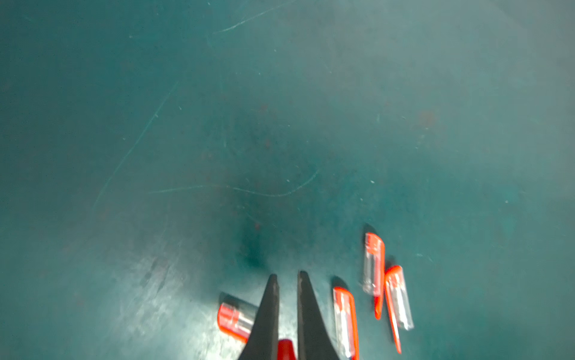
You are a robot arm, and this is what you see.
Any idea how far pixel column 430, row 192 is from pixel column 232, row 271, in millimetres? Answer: Looks like 152 millimetres.
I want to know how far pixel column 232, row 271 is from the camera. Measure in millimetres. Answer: The depth is 123 millimetres.
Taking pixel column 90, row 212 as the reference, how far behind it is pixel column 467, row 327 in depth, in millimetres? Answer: About 34 millimetres further away.
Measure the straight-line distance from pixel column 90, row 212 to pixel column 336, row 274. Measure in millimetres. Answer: I'd say 151 millimetres.
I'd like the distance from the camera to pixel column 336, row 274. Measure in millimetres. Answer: I'd estimate 134 millimetres.
